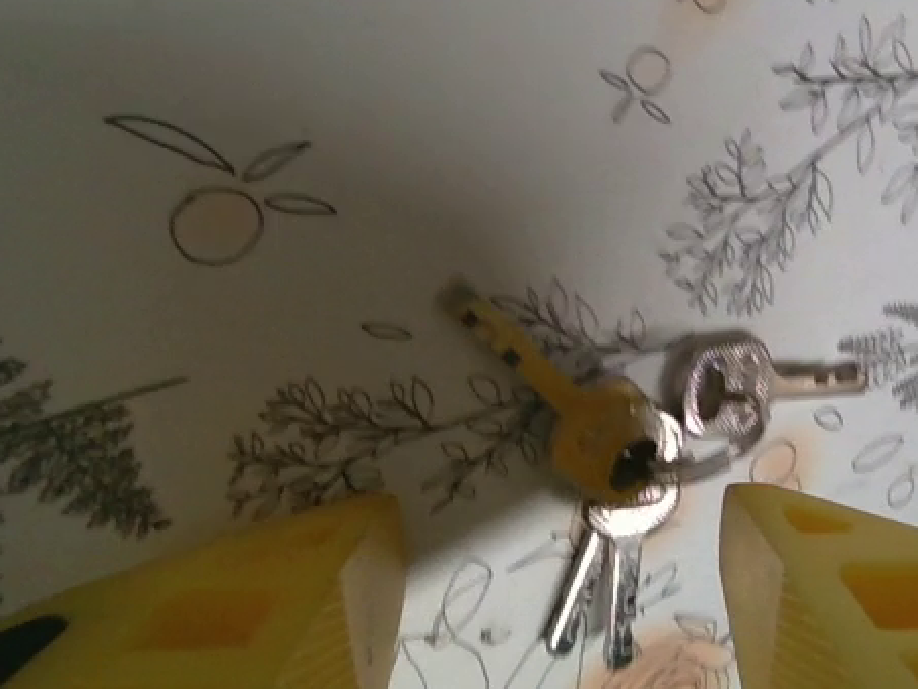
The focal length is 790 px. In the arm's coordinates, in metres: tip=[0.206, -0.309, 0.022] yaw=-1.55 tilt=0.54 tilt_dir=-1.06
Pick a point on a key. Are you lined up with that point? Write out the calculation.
Key: pixel (602, 448)
Going straight down, the gripper lands at: (529, 486)
Error right in the image ≈ 0.008 m
Error up in the image ≈ 0.006 m
Image right, in the arm's axes = (cos(yaw), sin(yaw)) = (cos(-1.55), sin(-1.55)) = (0.021, -1.000)
Image up, in the arm's axes = (-sin(yaw), cos(yaw)) = (1.000, 0.021)
Move = error right · image right + error up · image up = 0.008 · (0.021, -1.000) + 0.006 · (1.000, 0.021) = (0.006, -0.008) m
New position = tip + move = (0.206, -0.309) + (0.006, -0.008) = (0.212, -0.317) m
Length of the move = √(0.006² + (-0.008)²) = 0.010 m
Lined up (within 0.02 m)? 0.010 < 0.02, so yes
